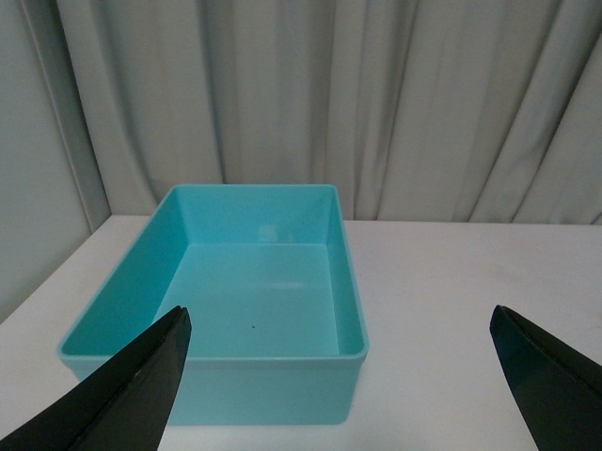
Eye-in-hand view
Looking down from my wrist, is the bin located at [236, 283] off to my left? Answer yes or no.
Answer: Yes.
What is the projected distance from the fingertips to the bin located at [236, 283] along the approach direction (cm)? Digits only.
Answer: 32.3
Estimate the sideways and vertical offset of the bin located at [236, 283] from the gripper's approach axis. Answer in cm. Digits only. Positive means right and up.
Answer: [-9.4, -24.3]
